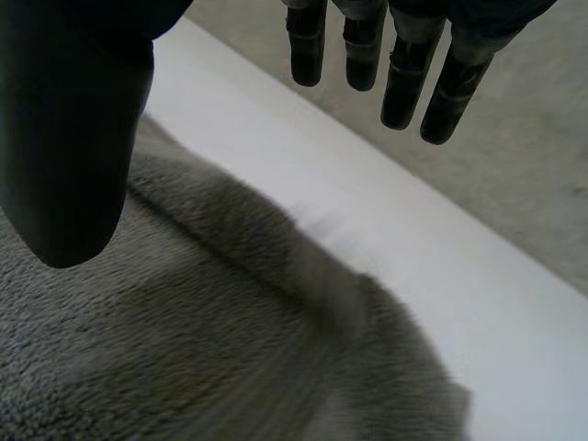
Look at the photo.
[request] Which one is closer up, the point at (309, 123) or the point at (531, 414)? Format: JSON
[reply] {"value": "point at (531, 414)"}
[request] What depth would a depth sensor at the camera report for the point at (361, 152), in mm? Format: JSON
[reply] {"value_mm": 540}
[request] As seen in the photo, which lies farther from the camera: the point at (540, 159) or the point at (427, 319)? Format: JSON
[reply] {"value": "point at (540, 159)"}
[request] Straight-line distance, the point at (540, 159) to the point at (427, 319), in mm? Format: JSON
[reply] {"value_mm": 351}
